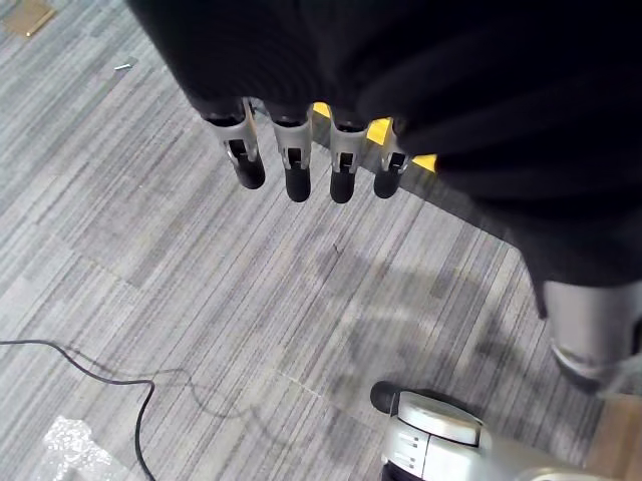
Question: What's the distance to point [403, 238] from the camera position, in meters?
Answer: about 0.658 meters

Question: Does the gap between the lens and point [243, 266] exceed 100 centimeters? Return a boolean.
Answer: false

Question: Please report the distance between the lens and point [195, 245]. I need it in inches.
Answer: about 25.9 inches

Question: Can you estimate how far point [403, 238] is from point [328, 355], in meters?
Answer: about 0.283 meters

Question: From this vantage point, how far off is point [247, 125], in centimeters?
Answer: about 13.7 centimeters

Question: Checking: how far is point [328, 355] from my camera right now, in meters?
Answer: about 0.605 meters

